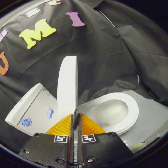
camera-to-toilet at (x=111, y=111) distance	19.3 inches
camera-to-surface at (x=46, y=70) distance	33.1 inches
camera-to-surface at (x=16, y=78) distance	28.8 inches
